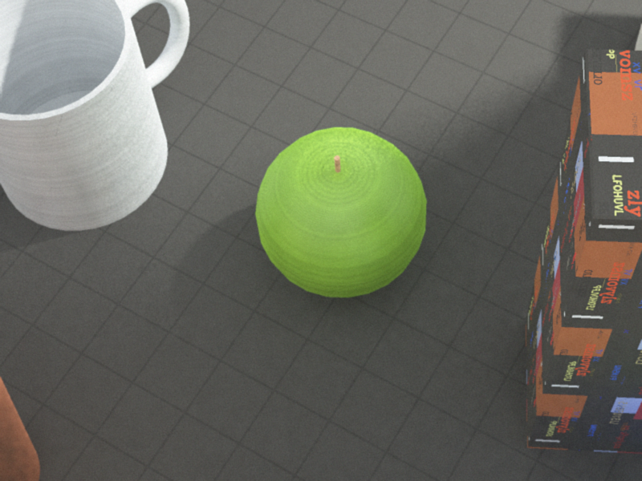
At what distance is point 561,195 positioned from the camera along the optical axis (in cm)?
45.2

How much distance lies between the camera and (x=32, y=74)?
0.634m

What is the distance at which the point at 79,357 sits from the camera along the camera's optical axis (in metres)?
0.584

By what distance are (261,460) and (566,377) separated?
155mm

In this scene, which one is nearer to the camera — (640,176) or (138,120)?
(640,176)

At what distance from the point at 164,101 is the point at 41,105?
6.7 centimetres

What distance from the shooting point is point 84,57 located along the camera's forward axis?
633mm

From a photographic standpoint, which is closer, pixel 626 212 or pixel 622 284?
pixel 626 212

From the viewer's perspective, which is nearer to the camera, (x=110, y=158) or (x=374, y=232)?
(x=374, y=232)

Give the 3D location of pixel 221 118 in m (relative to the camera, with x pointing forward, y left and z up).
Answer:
(0.650, 0.054, 0.066)

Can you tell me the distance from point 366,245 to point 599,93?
0.561ft

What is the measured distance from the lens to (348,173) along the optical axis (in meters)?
0.539

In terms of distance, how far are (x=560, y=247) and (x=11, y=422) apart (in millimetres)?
235

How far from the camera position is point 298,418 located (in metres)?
0.563

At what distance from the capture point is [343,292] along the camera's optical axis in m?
0.557

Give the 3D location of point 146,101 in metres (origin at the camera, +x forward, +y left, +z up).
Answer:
(0.587, 0.086, 0.068)

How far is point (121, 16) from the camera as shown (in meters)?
0.570
